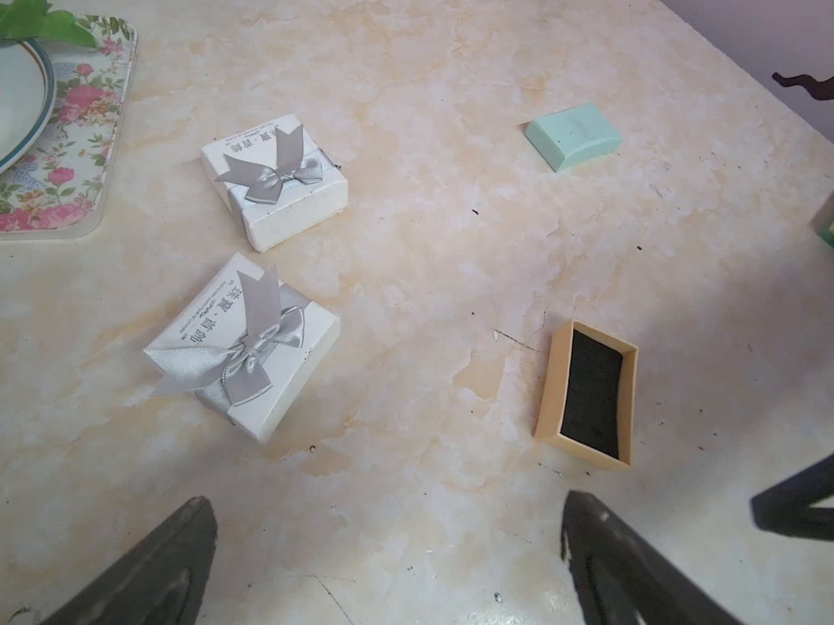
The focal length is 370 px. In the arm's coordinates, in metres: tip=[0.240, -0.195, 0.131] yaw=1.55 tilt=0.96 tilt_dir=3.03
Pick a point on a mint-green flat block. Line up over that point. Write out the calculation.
Mint-green flat block: pixel (574, 135)
Spot straight below the gripper: (356, 519)
Gap right in the image ≈ 0.190 m
Gap up in the image ≈ 0.296 m
Image right, in the arm's axes = (cos(yaw), sin(yaw)) = (cos(1.55), sin(1.55)) = (0.021, 1.000)
Image up, in the arm's axes = (-sin(yaw), cos(yaw)) = (-1.000, 0.021)
Move = gap right × image right + gap up × image up = 0.190 × (0.021, 1.000) + 0.296 × (-1.000, 0.021) = (-0.292, 0.196) m
Goal = tip + move = (0.240, -0.195) + (-0.292, 0.196) = (-0.052, 0.001) m
Length of the move = √((-0.292)² + 0.196²) = 0.352 m
Lined up before the move (within 0.02 m)? 0.352 ≥ 0.02, so no
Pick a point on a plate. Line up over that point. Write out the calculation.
Plate: pixel (4, 72)
Spot straight below the gripper: (356, 519)
Gap right in the image ≈ -0.277 m
Gap up in the image ≈ 0.276 m
Image right, in the arm's axes = (cos(yaw), sin(yaw)) = (cos(1.55), sin(1.55)) = (0.021, 1.000)
Image up, in the arm's axes = (-sin(yaw), cos(yaw)) = (-1.000, 0.021)
Move = gap right × image right + gap up × image up = -0.277 × (0.021, 1.000) + 0.276 × (-1.000, 0.021) = (-0.282, -0.271) m
Goal = tip + move = (0.240, -0.195) + (-0.282, -0.271) = (-0.042, -0.466) m
Length of the move = √((-0.282)² + (-0.271)²) = 0.391 m
Lined up before the move (within 0.02 m)? 0.391 ≥ 0.02, so no
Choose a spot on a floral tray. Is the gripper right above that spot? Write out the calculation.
Floral tray: pixel (107, 139)
Spot straight below the gripper: (356, 519)
Gap right in the image ≈ -0.200 m
Gap up in the image ≈ 0.239 m
Image right, in the arm's axes = (cos(yaw), sin(yaw)) = (cos(1.55), sin(1.55)) = (0.021, 1.000)
Image up, in the arm's axes = (-sin(yaw), cos(yaw)) = (-1.000, 0.021)
Move = gap right × image right + gap up × image up = -0.200 × (0.021, 1.000) + 0.239 × (-1.000, 0.021) = (-0.243, -0.195) m
Goal = tip + move = (0.240, -0.195) + (-0.243, -0.195) = (-0.003, -0.390) m
Length of the move = √((-0.243)² + (-0.195)²) = 0.312 m
Lined up (within 0.02 m)? 0.312 ≥ 0.02, so no
